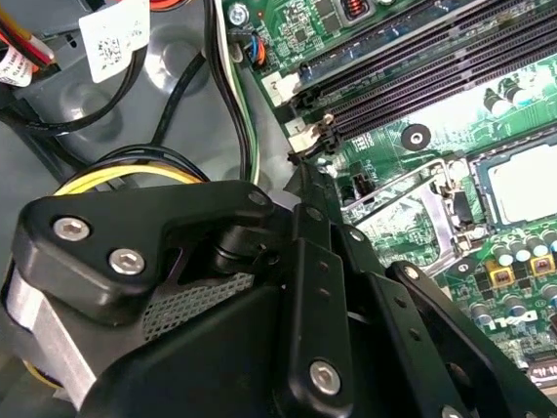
[request] Would you say the spot at [183, 261] lies more than 2.9 inches from where the camera is?
[reply] Yep
[request] Given the spot at [320, 153] and the spot at [547, 297], return the one farther from the camera.
[reply] spot at [547, 297]
[request] How far off is the spot at [354, 240] from whoever took this picture? In inches, please. No need to be exact. Number only.
[reply] 5
